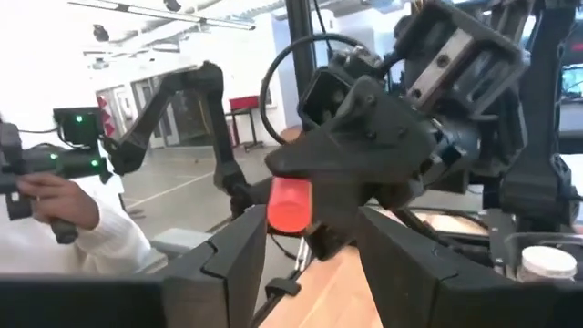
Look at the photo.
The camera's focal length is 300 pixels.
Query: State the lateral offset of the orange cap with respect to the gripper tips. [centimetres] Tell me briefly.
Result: 1.0 cm left or so.
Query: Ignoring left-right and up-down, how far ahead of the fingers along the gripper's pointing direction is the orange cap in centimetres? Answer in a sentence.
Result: It's 1.8 cm.
